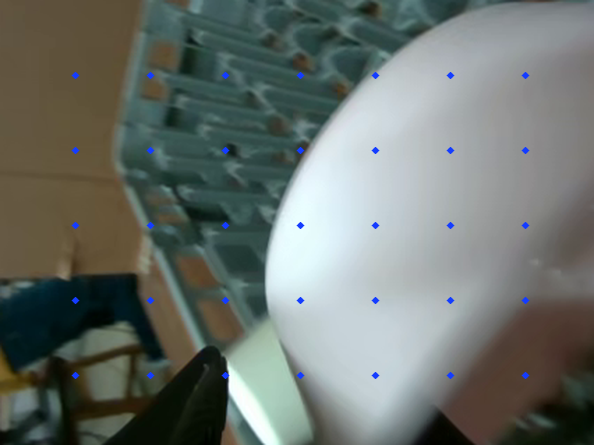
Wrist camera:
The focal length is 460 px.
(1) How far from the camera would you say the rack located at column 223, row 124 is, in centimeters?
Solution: Close to 44.0 cm.
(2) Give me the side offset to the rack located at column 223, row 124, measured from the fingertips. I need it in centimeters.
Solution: Close to 6.9 cm to the left.
